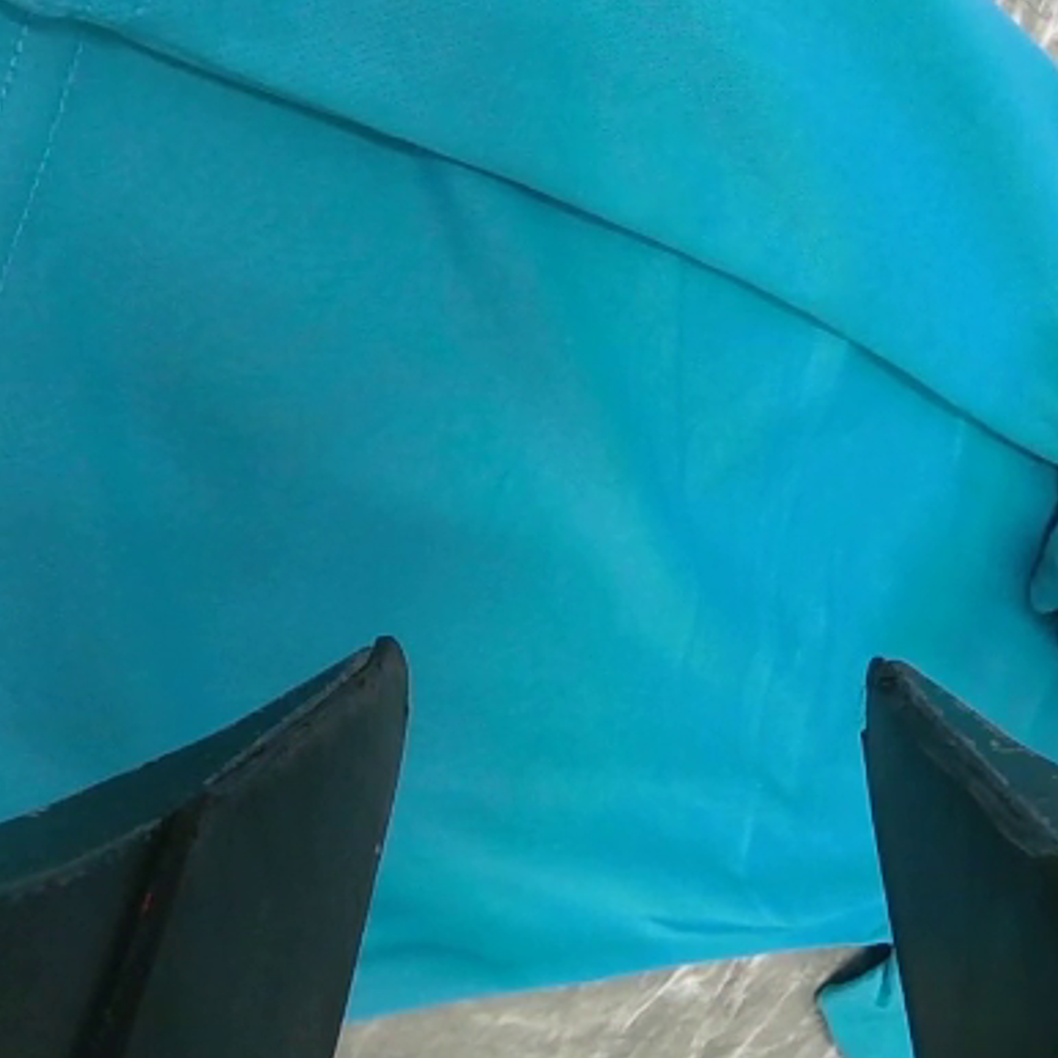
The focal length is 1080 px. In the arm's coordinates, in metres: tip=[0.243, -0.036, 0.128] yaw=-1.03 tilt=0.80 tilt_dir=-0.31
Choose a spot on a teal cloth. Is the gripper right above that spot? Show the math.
Teal cloth: pixel (609, 294)
Spot straight below the gripper: (325, 463)
Gap right in the image ≈ 0.073 m
Gap up in the image ≈ 0.031 m
Image right, in the arm's axes = (cos(yaw), sin(yaw)) = (cos(-1.03), sin(-1.03)) = (0.515, -0.857)
Image up, in the arm's axes = (-sin(yaw), cos(yaw)) = (0.857, 0.515)
Move = gap right × image right + gap up × image up = 0.073 × (0.515, -0.857) + 0.031 × (0.857, 0.515) = (0.064, -0.047) m
Goal = tip + move = (0.243, -0.036) + (0.064, -0.047) = (0.307, -0.083) m
Distance to move = √(0.064² + (-0.047)²) = 0.079 m
Lined up (within 0.02 m)? 0.079 ≥ 0.02, so no
